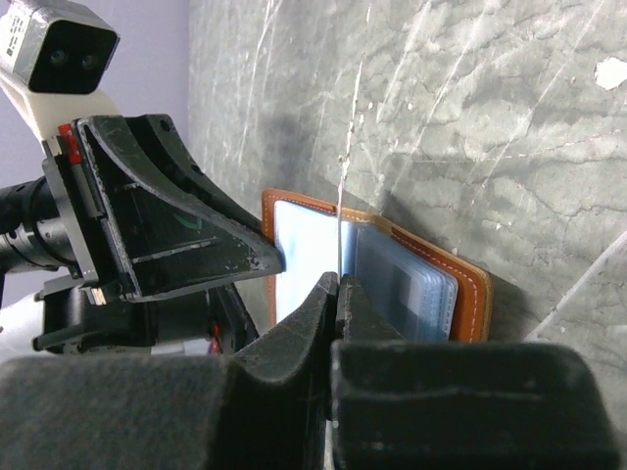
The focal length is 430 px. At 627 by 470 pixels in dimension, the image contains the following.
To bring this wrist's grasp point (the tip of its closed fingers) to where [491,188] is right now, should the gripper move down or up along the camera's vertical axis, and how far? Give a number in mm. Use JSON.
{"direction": "up", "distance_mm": 32}

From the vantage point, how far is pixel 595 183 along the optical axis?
3.65 inches

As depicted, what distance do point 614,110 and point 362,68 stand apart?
0.118 m

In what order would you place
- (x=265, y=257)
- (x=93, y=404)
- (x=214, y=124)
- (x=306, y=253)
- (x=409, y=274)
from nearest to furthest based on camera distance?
(x=93, y=404) → (x=409, y=274) → (x=306, y=253) → (x=265, y=257) → (x=214, y=124)

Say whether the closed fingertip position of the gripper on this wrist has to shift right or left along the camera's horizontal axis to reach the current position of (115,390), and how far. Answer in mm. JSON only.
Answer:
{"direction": "left", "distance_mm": 26}

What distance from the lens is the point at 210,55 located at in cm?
48.7

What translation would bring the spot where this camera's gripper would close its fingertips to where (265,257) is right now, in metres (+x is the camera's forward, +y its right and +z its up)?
(0.083, -0.036, 0.006)

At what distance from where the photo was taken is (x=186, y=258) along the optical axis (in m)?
0.242

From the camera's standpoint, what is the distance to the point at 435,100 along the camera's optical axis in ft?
0.471

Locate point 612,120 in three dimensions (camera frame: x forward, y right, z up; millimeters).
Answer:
(88, 67, 26)

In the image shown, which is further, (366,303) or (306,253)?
(306,253)

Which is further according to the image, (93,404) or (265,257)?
(265,257)

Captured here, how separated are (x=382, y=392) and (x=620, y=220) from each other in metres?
0.086

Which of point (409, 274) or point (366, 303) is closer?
point (366, 303)

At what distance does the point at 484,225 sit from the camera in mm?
126

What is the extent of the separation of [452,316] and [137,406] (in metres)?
0.110

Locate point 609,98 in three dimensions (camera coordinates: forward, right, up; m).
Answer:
(0.089, 0.067, 0.031)

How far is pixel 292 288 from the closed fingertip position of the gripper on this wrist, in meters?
0.083

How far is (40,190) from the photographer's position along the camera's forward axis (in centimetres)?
26.2

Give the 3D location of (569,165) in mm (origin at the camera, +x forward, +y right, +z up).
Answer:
(99, 63, 17)

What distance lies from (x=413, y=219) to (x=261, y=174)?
195 millimetres

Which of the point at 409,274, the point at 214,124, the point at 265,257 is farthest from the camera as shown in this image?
the point at 214,124

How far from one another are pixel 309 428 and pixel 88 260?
21.3 centimetres

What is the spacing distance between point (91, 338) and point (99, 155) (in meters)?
0.219

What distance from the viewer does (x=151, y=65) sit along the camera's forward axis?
0.621 metres

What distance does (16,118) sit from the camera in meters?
0.589

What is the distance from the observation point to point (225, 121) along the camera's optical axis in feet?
1.409
